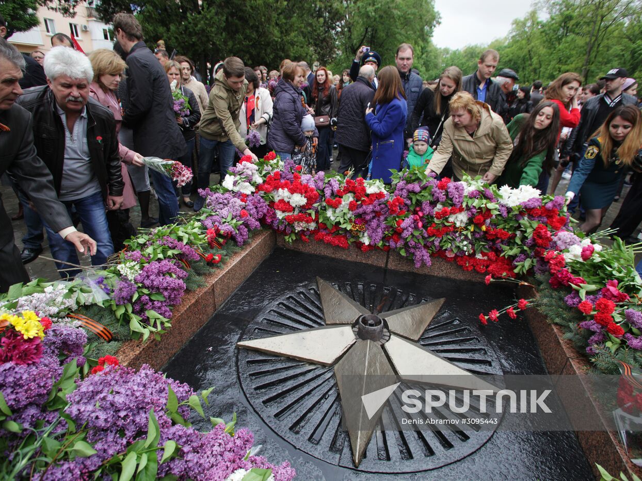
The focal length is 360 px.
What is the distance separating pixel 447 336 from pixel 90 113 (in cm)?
296

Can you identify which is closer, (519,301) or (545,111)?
(519,301)

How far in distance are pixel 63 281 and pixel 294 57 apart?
19432 mm

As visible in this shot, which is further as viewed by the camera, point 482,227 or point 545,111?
point 545,111

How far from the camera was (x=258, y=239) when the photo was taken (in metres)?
3.26

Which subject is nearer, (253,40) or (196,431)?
(196,431)

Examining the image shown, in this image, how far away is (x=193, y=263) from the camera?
8.58ft

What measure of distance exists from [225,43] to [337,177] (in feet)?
48.5

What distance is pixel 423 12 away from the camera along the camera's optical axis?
3099cm

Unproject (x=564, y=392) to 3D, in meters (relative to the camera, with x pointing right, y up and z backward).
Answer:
(1.36, -0.85, -2.06)

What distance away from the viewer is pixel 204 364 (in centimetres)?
220

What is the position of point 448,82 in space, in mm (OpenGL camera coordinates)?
(1581, 1965, -4543)

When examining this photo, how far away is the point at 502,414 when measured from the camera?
6.44ft

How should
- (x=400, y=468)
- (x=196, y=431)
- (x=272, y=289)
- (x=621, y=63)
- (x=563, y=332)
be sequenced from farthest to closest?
(x=621, y=63), (x=272, y=289), (x=563, y=332), (x=400, y=468), (x=196, y=431)

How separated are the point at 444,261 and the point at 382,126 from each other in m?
1.88

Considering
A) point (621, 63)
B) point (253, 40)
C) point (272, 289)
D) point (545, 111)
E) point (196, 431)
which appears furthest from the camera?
point (621, 63)

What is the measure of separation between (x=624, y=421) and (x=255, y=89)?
5.99m

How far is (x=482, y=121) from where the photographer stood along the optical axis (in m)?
3.67

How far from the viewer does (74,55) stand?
2224mm

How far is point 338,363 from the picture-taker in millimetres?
2187

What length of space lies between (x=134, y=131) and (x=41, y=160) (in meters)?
1.55

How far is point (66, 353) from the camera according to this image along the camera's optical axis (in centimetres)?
164

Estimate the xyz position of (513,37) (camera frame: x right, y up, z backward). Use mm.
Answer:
(20976, 22211, -40125)
